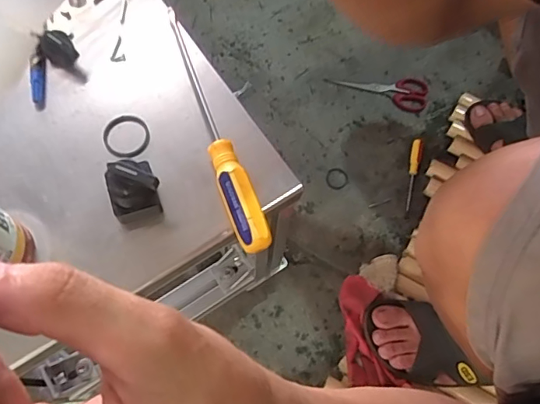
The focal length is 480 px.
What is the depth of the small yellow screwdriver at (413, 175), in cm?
74.9
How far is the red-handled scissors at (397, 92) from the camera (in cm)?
80.5
